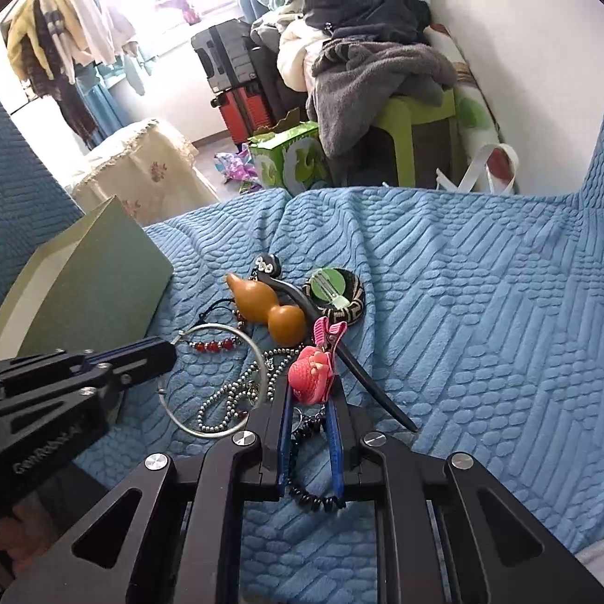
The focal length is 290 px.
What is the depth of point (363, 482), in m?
0.07
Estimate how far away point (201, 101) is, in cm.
161.8
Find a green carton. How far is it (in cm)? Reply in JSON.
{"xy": [290, 160], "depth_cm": 64.4}
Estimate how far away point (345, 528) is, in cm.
12.1
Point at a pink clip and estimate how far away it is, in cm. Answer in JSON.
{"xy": [313, 370], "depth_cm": 10.7}
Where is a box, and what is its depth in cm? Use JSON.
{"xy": [91, 288], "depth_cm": 18.2}
